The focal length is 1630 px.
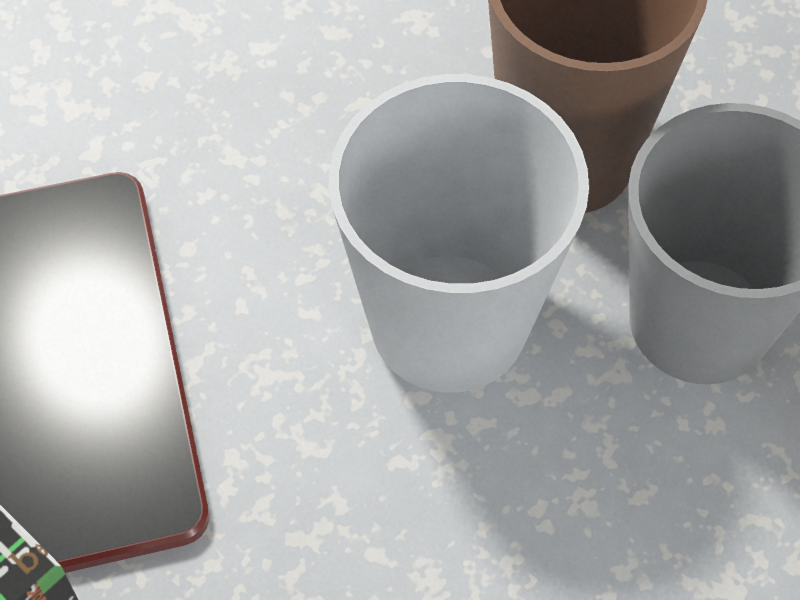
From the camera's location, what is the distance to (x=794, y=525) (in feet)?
1.73

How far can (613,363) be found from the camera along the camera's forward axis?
55.4 centimetres

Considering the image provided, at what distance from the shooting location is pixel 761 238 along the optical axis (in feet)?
1.79

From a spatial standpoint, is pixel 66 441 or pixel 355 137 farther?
pixel 66 441

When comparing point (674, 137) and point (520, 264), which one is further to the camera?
point (520, 264)

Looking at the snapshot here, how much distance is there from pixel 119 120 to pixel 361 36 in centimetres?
9.7

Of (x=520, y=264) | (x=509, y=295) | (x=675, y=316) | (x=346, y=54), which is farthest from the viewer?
(x=346, y=54)

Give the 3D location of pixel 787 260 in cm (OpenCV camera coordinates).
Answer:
(12.8, -1.3, 53.8)

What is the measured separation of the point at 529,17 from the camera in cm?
55.5

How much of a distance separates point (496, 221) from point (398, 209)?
0.03m

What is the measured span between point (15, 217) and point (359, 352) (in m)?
0.13

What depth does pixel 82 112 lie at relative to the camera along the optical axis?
60.2 cm

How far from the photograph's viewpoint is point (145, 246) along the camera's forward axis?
56.5 cm

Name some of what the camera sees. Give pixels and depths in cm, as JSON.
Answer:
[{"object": "cup", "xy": [596, 91], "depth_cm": 50.2}]

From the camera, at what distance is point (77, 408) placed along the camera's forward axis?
536mm

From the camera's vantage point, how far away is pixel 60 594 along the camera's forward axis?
35.4 cm

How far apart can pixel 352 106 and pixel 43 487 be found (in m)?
0.18

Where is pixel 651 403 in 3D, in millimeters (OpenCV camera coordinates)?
(84, 35, 547)
